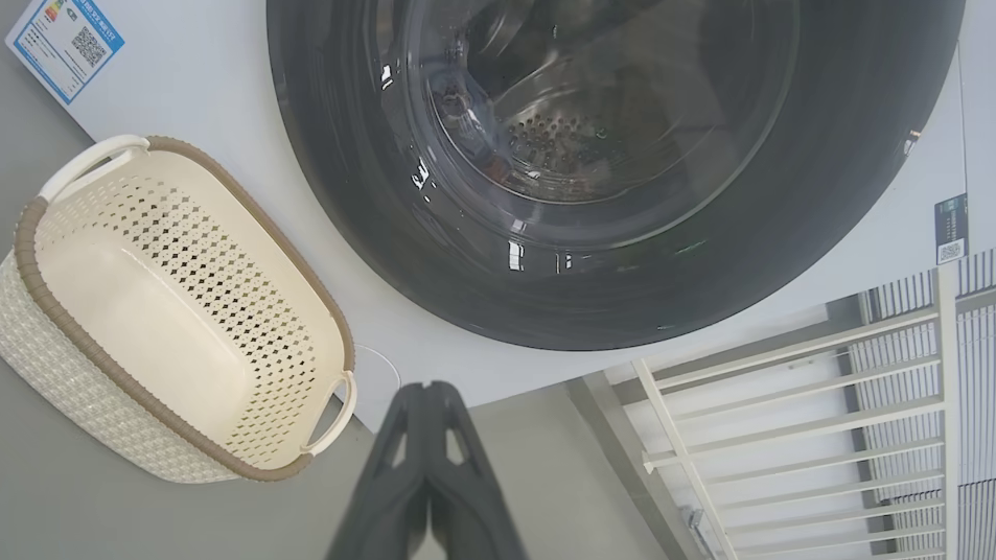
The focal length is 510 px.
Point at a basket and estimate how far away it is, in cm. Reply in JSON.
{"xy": [164, 319], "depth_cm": 51.7}
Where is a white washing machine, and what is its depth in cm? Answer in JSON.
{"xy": [596, 146], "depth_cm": 44.2}
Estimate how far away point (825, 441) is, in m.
1.547
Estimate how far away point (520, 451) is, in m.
1.134
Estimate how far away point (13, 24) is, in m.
0.459
